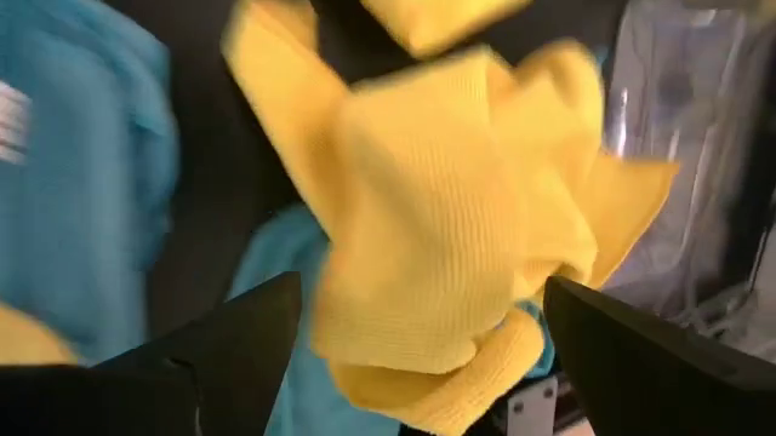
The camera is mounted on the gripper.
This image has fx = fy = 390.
Point to a crumpled yellow towel. Not visible? Then just say 'n/a'.
(449, 195)
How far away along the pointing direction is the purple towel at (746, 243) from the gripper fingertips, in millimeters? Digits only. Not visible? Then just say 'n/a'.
n/a
